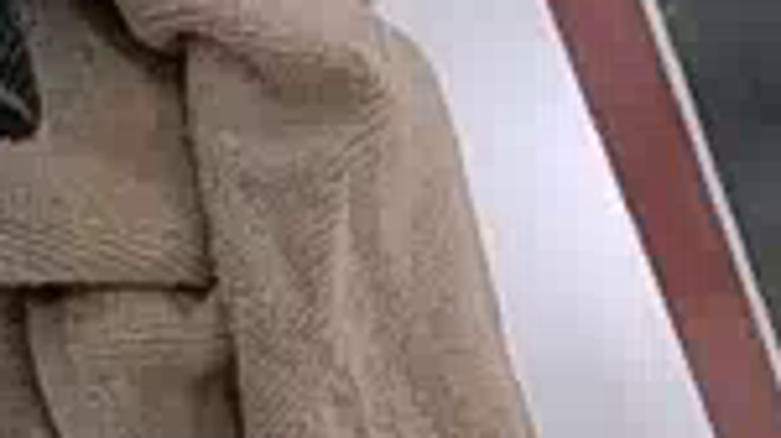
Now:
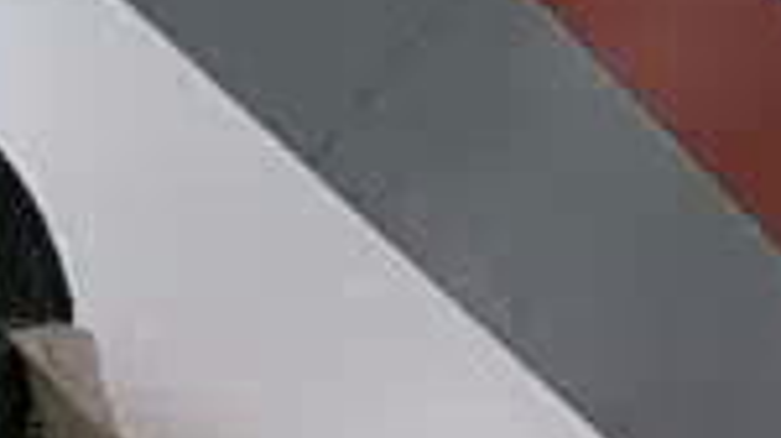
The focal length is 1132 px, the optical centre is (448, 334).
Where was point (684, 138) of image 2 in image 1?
hidden
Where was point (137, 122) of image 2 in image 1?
out of view
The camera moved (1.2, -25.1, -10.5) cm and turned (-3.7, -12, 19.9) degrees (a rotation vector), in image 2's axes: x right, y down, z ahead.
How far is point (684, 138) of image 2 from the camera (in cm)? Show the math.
Same point in image 1: hidden, so can't triangulate
Depth ≈ 228.5 cm
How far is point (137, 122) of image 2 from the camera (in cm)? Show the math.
Same point in image 1: out of view, so can't triangulate
Depth ≈ 49.0 cm
